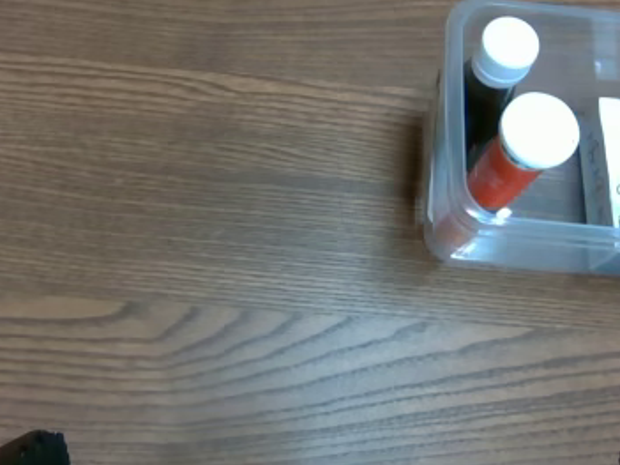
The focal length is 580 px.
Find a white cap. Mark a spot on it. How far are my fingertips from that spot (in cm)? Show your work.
Where the fingertips would meet: pixel (334, 464), depth ≈ 9.5 cm
White cap: pixel (504, 59), depth ≈ 28.1 cm
Forward = object depth - fingertip depth = 28.1 - 9.5 = 18.6 cm
Right of the fingertips ≈ 8.2 cm
Down from the fingertips ≈ -13.3 cm
Straight-line distance = √(forward² + right² + down²) = √(18.6² + 8.2² + (-13.3)²) = 24.3 cm
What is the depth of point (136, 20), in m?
0.395
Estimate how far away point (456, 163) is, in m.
0.285
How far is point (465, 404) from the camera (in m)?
0.349
